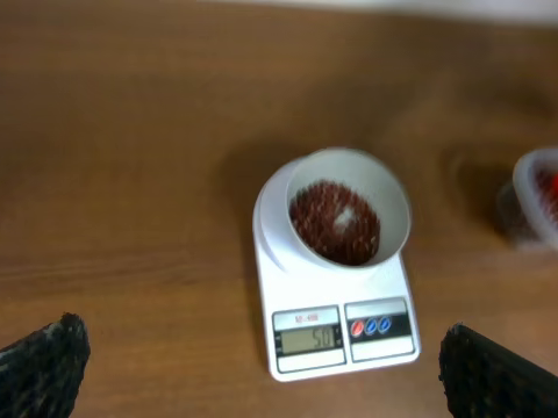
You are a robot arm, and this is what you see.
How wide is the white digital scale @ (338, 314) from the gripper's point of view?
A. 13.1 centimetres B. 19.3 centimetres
A

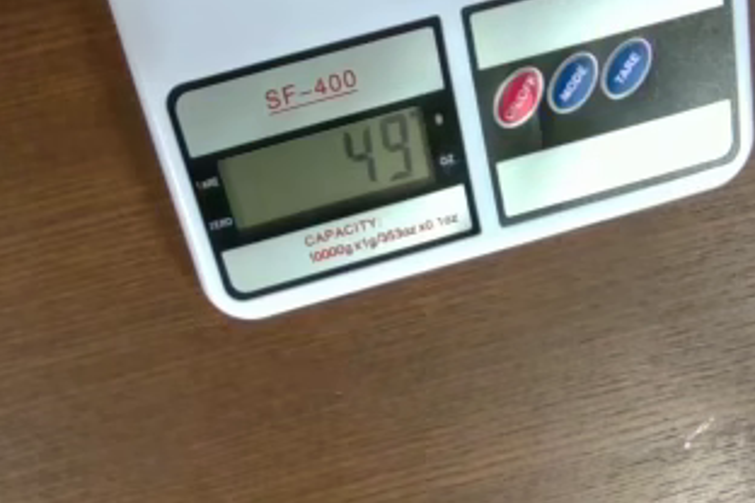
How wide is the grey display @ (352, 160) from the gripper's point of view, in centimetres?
1.7 centimetres.

